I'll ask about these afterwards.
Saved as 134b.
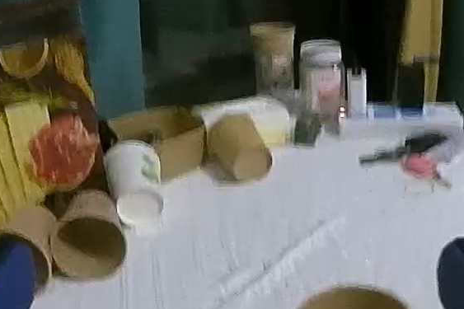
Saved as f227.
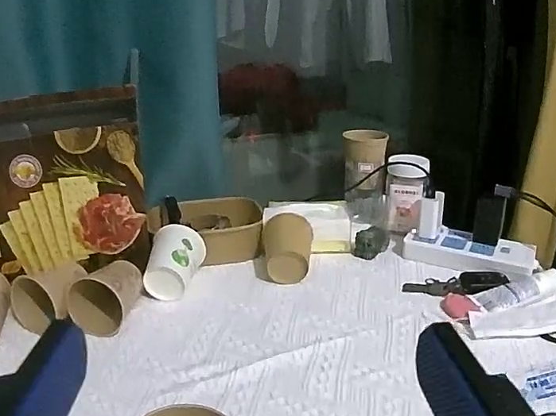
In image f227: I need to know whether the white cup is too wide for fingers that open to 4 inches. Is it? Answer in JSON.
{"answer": false}

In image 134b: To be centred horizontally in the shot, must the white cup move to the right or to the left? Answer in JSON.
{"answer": "right"}

